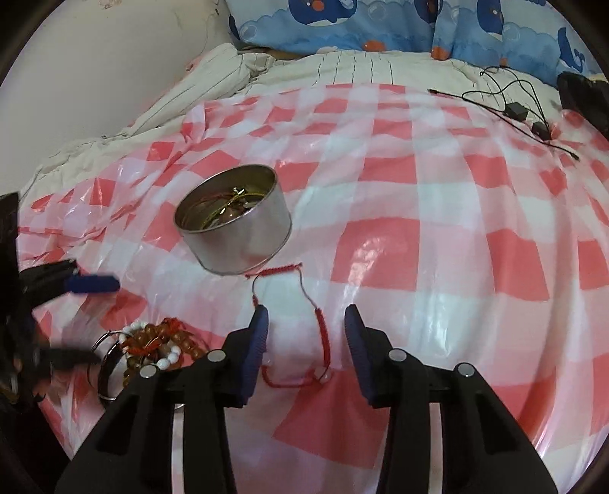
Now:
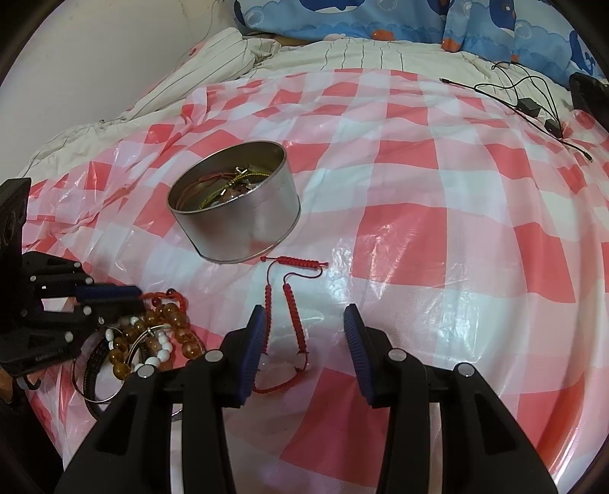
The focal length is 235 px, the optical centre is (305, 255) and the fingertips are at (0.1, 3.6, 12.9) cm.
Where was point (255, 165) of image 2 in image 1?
[250, 185]
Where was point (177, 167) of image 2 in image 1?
[180, 186]
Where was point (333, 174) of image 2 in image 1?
[321, 192]
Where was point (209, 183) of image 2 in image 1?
[210, 203]
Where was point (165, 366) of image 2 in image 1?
[173, 367]
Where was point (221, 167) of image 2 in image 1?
[220, 187]
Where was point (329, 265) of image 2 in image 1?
[315, 274]
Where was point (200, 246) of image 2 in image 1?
[203, 260]
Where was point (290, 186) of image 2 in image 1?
[282, 205]
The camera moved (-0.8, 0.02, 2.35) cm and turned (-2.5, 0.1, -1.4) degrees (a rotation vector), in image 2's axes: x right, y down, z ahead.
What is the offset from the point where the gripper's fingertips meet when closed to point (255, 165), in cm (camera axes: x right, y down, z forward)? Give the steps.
Same point in image 1: (250, 185)
Lens distortion: small
Corrected for the turn = (250, 185) rotated by (2.5, -0.1, 1.4) degrees = (251, 172)
Parallax in y = 172 - 165 = 7 px, too small to triangulate
Depth ~ 19.8 cm
Right of the camera ~ -4.6 cm
Down from the camera ~ -8.1 cm
From the fingertips = (right, down, depth) - fingertips = (-4.6, -8.1, 19.8) - (0.1, 3.6, 12.9) = (-4.7, -11.7, 6.9) cm
Between the fingers? no
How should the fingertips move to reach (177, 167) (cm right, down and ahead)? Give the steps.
Same point in image 1: (180, 186)
Lens distortion: too large to triangulate
Depth ~ 22.1 cm
Right of the camera ~ -14.4 cm
Down from the camera ~ -9.8 cm
From the fingertips = (right, down, depth) - fingertips = (-14.4, -9.8, 22.1) - (0.1, 3.6, 12.9) = (-14.5, -13.4, 9.2) cm
Between the fingers? no
